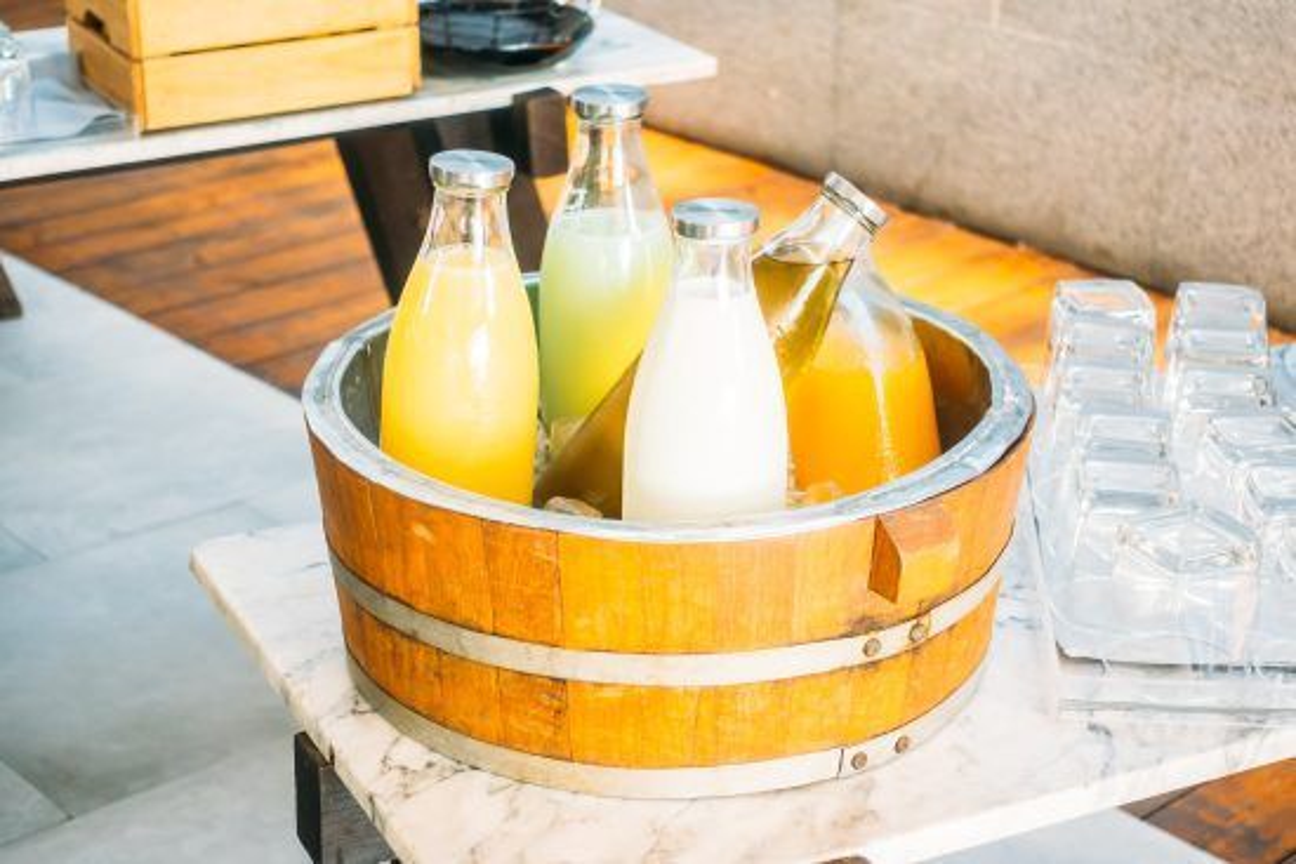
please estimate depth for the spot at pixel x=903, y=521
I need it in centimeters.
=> 143.4 cm.
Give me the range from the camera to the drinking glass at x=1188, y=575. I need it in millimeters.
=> 1588 mm.
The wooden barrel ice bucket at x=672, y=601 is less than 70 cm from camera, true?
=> No.
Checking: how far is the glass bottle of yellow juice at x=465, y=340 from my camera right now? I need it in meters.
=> 1.526 m.
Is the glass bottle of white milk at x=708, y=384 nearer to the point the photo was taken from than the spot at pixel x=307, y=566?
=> Yes.
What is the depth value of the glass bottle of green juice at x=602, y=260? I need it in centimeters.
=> 163.6 cm.
